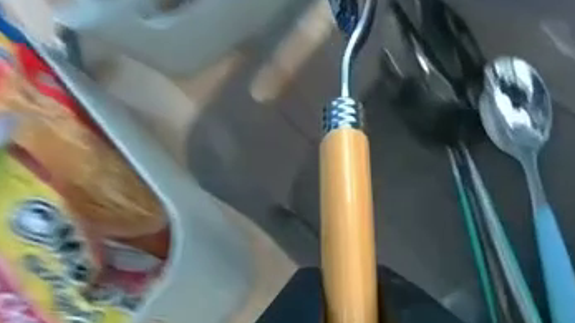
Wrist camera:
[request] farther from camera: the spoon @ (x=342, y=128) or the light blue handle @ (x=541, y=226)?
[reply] Farther: the light blue handle
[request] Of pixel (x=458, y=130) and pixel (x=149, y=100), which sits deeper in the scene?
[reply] I'd go with pixel (x=149, y=100).
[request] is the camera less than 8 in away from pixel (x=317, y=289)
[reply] Yes.
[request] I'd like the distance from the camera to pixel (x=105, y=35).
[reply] 11.3 in from the camera.
